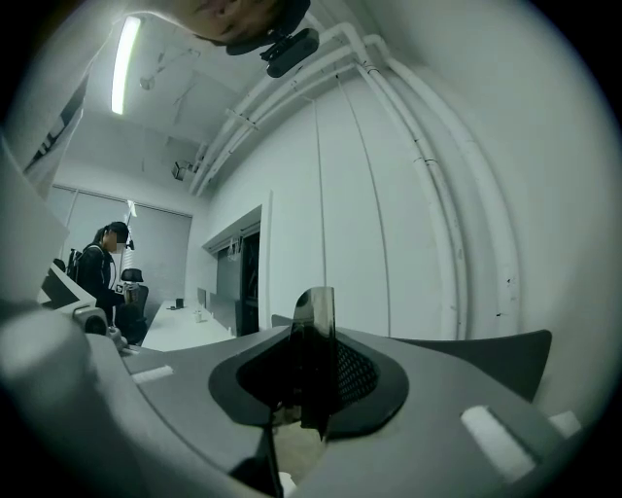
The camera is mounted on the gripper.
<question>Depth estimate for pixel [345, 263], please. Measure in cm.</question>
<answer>66 cm</answer>
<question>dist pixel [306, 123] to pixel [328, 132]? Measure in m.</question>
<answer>0.34 m</answer>
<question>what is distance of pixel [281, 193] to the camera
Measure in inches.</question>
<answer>41 in</answer>
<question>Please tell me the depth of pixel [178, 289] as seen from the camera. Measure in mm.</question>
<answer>1973 mm</answer>
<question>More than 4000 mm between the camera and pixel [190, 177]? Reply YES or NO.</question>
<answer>NO</answer>
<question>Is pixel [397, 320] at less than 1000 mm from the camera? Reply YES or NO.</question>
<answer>YES</answer>
